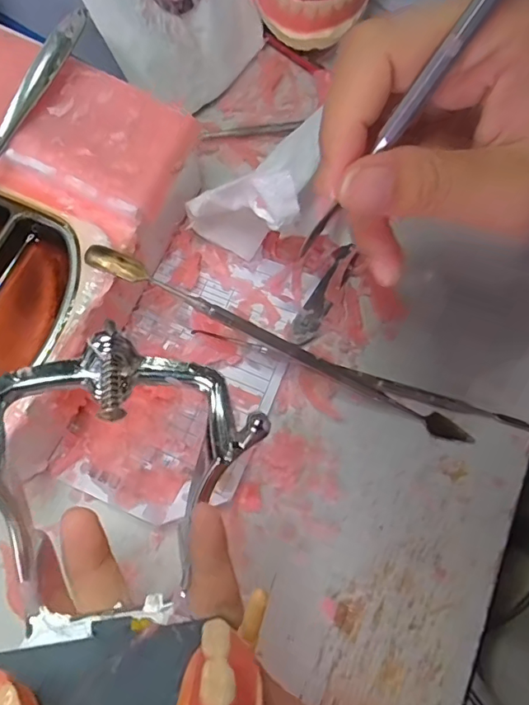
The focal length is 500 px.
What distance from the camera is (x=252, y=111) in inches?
11.78

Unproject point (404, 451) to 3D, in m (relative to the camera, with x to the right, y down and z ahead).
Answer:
(0.067, 0.047, 0.250)

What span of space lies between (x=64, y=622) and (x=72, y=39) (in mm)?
225

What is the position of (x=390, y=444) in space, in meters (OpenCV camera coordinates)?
(0.061, 0.044, 0.251)

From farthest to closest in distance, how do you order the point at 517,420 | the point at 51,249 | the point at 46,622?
the point at 517,420, the point at 51,249, the point at 46,622

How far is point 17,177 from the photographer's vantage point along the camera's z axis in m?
0.216

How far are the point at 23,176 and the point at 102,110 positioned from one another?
0.155 feet

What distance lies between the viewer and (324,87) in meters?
0.294

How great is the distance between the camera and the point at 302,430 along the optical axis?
0.248m

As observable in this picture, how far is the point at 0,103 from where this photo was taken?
0.678 ft

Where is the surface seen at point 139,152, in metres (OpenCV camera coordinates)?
(-0.056, -0.090, 0.214)

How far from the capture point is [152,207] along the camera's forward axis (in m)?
0.216

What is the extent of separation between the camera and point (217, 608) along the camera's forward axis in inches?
6.10

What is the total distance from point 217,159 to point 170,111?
0.068m

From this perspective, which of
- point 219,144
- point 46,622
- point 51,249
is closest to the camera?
point 46,622

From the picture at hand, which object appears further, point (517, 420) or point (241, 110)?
point (241, 110)

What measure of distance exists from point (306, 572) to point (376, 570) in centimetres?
3.2

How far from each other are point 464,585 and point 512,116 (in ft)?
0.635

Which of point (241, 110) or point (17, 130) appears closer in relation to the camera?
point (17, 130)

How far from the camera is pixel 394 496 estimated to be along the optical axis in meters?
0.244

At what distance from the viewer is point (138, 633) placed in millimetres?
145

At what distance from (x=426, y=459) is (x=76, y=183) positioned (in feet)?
0.677

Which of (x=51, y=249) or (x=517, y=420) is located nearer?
(x=51, y=249)
